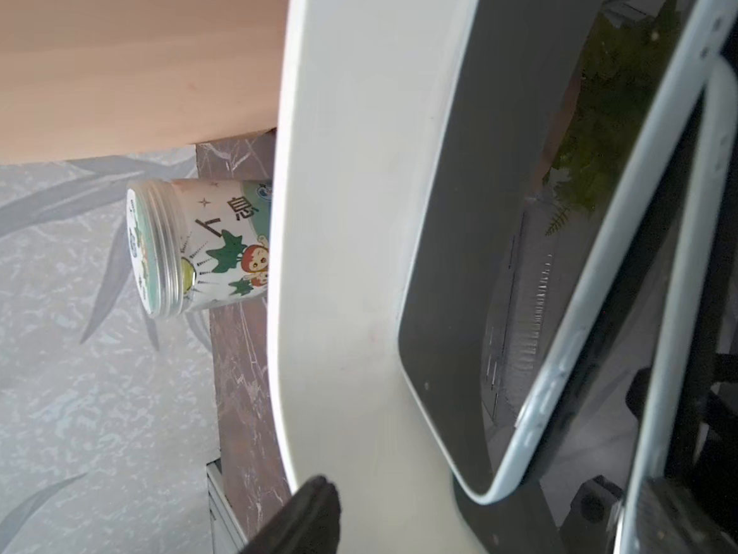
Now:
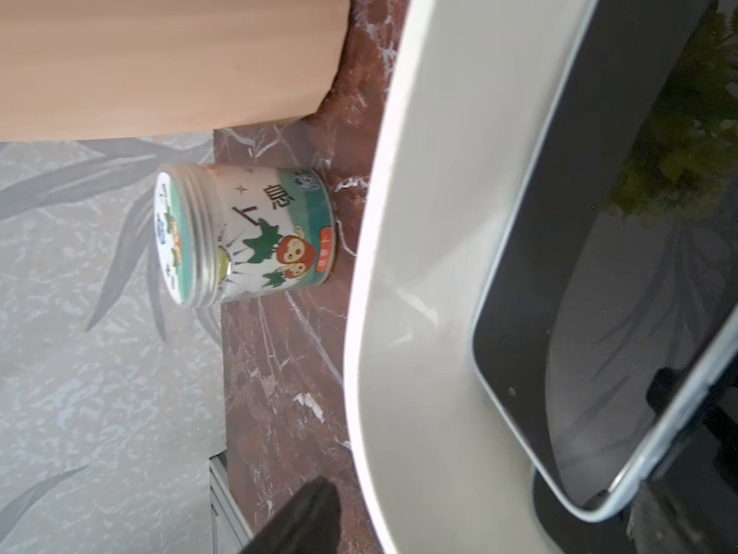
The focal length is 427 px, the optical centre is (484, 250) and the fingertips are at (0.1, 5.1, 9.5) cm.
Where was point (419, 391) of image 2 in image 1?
[346, 389]
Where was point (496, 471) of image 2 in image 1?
[422, 465]
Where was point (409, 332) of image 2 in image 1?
[332, 332]
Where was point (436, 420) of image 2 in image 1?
[364, 418]
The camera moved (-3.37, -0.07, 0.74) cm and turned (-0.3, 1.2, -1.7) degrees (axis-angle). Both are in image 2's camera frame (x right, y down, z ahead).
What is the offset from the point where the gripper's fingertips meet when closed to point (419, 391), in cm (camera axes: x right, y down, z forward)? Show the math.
Same point in image 1: (346, 389)
Lens distortion: small
Corrected for the turn = (346, 389) rotated by (0.3, -1.2, 1.7) degrees = (332, 383)
Parallax in x = 332 − 419 = -87 px
Pixels from centre = 332 − 484 = -152 px
Depth = (focal length × move right − pixels from centre × move ahead) ÷ parallax = (427 × (-3.37) − (-152) × 0.74) ÷ (-87) = (-1438.99 − (-112.48)) ÷ (-87) = -1326.51 ÷ (-87) = 15.2 cm
Right of the camera ≈ -2.3 cm
Down from the camera ≈ 4.7 cm
From the fingertips = (right, down, depth) − fingertips = (-2.3, 4.7, 15.2) − (0.1, 5.1, 9.5) = (-2.4, -0.4, 5.7) cm
Would the fingertips close on that exact spot? no
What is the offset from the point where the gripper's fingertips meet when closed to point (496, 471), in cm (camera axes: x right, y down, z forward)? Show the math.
Same point in image 1: (422, 465)
Lens distortion: small
Corrected for the turn = (422, 465) rotated by (0.3, -1.2, 1.7) degrees = (407, 461)
Parallax in x = 407 − 496 = -89 px
Pixels from centre = 407 − 484 = -77 px
Depth = (focal length × move right − pixels from centre × move ahead) ÷ parallax = (427 × (-3.37) − (-77) × 0.74) ÷ (-89) = (-1438.99 − (-56.98)) ÷ (-89) = -1382.01 ÷ (-89) = 15.5 cm
Right of the camera ≈ 0.4 cm
Down from the camera ≈ 7.5 cm
From the fingertips = (right, down, depth) − fingertips = (0.4, 7.5, 15.5) − (0.1, 5.1, 9.5) = (0.3, 2.4, 6.0) cm
Would the fingertips close on that exact spot? no
